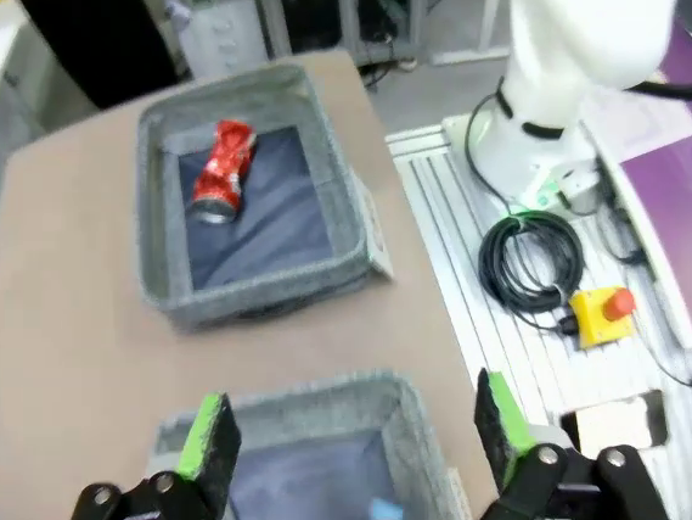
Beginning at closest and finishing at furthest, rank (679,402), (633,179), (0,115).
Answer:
1. (679,402)
2. (633,179)
3. (0,115)

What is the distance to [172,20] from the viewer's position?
1.335m

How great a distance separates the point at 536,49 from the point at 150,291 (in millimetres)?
492

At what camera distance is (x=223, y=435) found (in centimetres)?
12.7

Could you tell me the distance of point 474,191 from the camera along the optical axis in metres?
0.665

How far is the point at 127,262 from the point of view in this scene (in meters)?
0.489

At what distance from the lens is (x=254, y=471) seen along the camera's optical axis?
382 mm

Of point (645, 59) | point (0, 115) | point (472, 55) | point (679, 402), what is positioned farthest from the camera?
point (472, 55)

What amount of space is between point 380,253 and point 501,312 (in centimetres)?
25.0

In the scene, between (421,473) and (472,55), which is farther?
(472,55)

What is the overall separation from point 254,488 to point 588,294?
47.2 centimetres

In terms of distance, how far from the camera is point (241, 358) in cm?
43.7

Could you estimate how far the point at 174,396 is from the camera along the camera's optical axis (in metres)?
0.420

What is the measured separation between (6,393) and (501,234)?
700 millimetres

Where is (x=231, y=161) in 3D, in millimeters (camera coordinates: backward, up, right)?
(-494, 115, -132)

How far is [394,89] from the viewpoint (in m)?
1.742

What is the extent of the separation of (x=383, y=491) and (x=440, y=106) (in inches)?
63.22

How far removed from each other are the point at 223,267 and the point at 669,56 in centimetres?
87.7

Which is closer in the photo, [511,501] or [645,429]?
[511,501]

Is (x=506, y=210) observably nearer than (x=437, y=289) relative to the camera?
No

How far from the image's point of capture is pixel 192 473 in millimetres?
104

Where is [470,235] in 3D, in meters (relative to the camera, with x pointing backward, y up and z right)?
(-0.638, 0.037, 0.184)

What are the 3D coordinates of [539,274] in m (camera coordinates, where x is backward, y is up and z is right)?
(-0.597, -0.019, 0.280)
